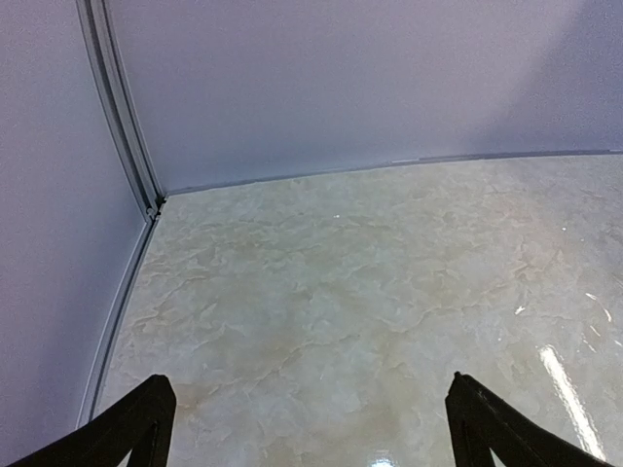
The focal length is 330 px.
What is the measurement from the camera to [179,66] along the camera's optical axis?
0.361m

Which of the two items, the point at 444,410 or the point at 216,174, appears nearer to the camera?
the point at 444,410

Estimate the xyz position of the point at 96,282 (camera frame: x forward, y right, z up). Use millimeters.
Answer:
(298, -223, -57)

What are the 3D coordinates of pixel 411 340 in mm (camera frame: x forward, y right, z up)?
(232, 77, -83)

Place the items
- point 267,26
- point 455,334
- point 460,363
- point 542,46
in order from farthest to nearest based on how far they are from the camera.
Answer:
point 542,46 → point 267,26 → point 455,334 → point 460,363

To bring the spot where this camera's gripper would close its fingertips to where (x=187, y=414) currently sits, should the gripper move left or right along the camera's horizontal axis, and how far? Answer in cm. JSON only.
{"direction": "left", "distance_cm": 8.5}

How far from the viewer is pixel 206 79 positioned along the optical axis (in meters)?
0.377

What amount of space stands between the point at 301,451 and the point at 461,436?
0.129 metres

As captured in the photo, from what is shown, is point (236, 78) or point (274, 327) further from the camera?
point (236, 78)

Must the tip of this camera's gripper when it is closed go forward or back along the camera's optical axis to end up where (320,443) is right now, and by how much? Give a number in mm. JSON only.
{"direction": "forward", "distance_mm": 86}

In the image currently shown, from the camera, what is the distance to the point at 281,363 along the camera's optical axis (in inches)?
8.97

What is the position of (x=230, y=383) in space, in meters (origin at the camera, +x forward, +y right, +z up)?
(0.216, -0.056, -0.111)

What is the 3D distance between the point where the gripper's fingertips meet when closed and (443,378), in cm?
15.3

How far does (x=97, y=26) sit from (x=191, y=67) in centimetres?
13.6

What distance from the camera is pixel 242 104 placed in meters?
0.405

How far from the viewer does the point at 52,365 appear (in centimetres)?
20.1

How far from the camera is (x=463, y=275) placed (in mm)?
274

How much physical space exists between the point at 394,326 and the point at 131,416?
209 millimetres

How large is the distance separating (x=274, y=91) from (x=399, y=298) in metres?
0.293

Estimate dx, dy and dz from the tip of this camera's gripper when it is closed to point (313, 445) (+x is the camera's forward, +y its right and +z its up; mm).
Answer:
(84, 3, -82)

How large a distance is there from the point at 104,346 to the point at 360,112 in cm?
41.4

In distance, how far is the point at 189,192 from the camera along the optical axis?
46.4cm

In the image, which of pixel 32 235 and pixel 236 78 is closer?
pixel 32 235

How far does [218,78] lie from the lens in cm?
37.8

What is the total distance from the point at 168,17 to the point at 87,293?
32.6 cm

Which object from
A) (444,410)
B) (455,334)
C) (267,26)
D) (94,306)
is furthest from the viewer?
(267,26)

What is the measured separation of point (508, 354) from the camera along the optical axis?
0.207 m
